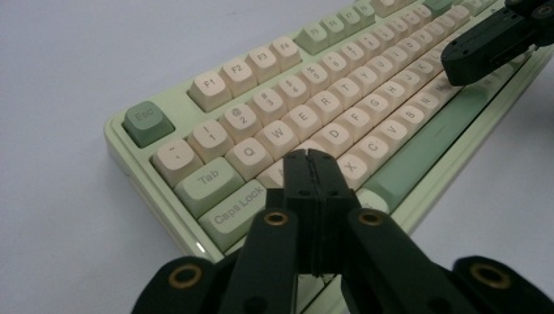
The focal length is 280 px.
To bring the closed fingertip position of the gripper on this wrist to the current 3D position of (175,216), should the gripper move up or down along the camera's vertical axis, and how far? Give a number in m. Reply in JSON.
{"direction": "down", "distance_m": 0.018}

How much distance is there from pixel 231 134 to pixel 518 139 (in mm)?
205

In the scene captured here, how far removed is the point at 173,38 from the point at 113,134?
13.2cm

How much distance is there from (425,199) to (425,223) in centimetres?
2.4

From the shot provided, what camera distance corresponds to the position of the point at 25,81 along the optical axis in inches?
7.68

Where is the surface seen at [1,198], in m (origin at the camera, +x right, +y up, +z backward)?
(-0.143, -0.021, -0.147)

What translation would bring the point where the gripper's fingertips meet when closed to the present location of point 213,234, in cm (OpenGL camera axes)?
(-3.6, -2.5, -0.4)

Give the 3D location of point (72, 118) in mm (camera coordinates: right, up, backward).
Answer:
(-132, 25, -181)

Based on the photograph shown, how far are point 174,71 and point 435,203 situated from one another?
0.201 meters

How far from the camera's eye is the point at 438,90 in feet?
0.597

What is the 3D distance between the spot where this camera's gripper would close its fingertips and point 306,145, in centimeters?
3.6

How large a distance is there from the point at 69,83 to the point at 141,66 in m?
0.049

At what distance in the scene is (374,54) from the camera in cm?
19.7

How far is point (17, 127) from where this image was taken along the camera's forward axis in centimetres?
17.3

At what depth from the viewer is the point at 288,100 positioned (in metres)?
0.161

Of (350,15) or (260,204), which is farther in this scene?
(350,15)

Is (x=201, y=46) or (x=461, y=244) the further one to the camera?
(x=201, y=46)

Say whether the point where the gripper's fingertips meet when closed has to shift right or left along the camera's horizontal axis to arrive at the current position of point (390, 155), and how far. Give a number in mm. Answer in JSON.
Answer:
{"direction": "right", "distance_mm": 51}

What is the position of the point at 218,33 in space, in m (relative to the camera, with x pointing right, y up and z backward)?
(-0.051, 0.109, -0.249)

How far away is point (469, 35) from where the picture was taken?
172 millimetres

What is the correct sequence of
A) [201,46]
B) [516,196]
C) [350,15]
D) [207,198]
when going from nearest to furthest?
[207,198] → [516,196] → [350,15] → [201,46]

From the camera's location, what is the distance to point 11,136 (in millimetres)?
169

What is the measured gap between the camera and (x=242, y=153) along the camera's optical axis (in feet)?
0.450

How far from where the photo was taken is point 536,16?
0.147 metres

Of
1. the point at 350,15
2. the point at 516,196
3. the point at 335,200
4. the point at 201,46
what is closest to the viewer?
the point at 335,200

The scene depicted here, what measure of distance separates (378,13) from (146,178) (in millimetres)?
217

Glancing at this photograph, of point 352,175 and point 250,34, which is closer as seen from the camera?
point 352,175
